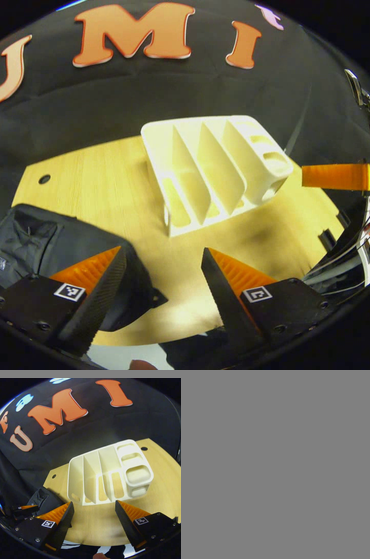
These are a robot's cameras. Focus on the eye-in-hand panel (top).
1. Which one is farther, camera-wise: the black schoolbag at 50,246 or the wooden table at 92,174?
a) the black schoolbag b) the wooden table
b
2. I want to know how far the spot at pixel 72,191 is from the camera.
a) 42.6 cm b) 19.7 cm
a
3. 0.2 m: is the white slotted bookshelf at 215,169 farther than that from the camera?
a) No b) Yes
b
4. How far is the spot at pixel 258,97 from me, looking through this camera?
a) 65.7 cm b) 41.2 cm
a
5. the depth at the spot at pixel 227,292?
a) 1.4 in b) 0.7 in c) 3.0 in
c
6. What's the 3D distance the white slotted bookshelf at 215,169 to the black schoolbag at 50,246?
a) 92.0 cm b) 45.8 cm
b
